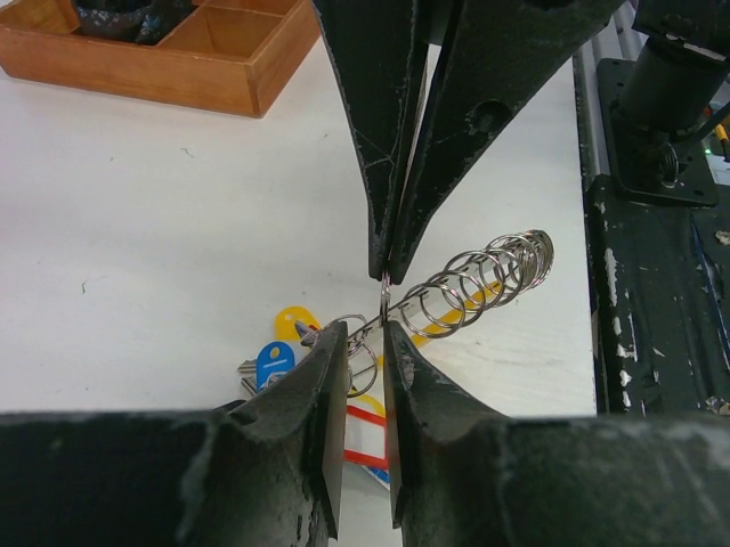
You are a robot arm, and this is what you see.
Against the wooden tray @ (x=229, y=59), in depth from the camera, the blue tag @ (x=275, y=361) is closer.
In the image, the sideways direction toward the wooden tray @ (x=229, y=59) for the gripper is left.
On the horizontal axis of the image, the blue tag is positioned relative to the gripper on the left.
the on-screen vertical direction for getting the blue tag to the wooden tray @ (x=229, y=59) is up
